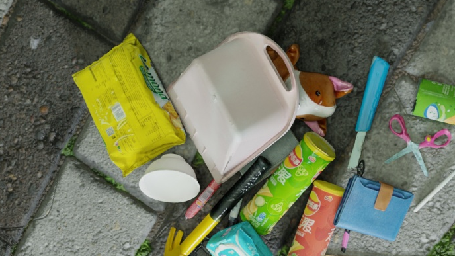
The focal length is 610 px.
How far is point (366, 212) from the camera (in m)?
1.11
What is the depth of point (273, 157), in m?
1.17
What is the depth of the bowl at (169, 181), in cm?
120.5
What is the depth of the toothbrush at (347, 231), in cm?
117.7
